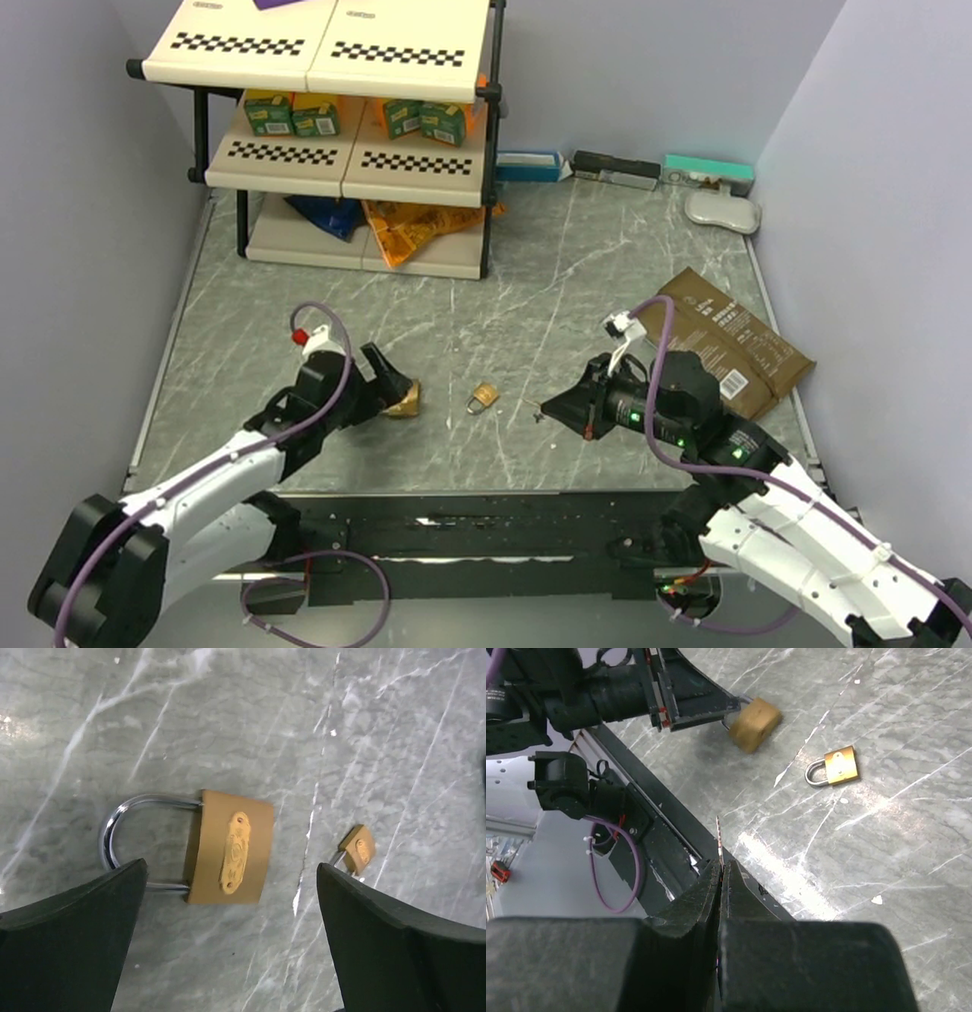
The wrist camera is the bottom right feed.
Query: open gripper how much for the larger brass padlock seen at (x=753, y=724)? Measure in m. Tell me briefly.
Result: It's about 0.048 meters across.
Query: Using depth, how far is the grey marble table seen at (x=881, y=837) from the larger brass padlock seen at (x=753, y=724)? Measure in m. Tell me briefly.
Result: Close to 0.212 meters.
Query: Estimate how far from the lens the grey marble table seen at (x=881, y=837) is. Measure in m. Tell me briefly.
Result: The grey marble table seen at (x=881, y=837) sits about 0.292 meters away.
